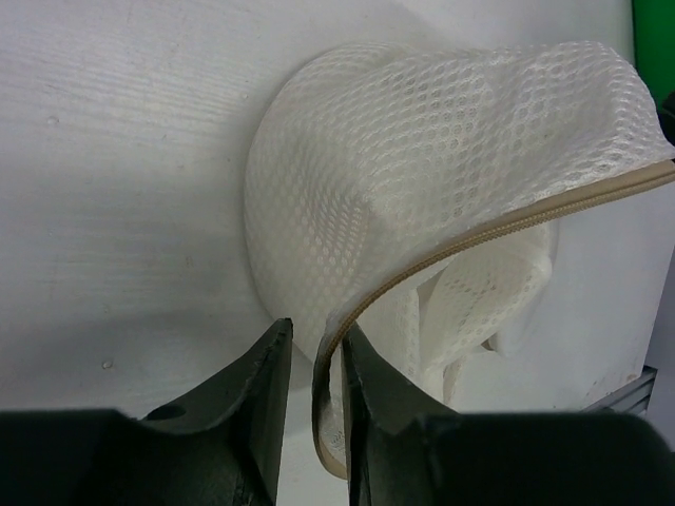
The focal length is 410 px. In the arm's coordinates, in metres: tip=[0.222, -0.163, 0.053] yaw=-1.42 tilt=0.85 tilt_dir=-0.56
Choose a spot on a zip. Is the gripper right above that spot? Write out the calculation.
Zip: pixel (659, 173)
Going straight down, the gripper lands at: (298, 311)
Offset right in the picture ≈ 0.054 m
Offset up in the picture ≈ 0.056 m
Picture right, in the arm's axes = (cos(yaw), sin(yaw)) = (cos(-1.42), sin(-1.42)) = (0.150, -0.989)
Picture up, in the arm's axes = (-sin(yaw), cos(yaw)) = (0.989, 0.150)
Move = offset right × picture right + offset up × picture up = 0.054 × (0.150, -0.989) + 0.056 × (0.989, 0.150) = (0.063, -0.045) m
Goal = tip + move = (0.222, -0.163) + (0.063, -0.045) = (0.285, -0.208) m
Length of the move = √(0.063² + (-0.045)²) = 0.077 m
Lined up (within 0.02 m)? 0.077 ≥ 0.02, so no
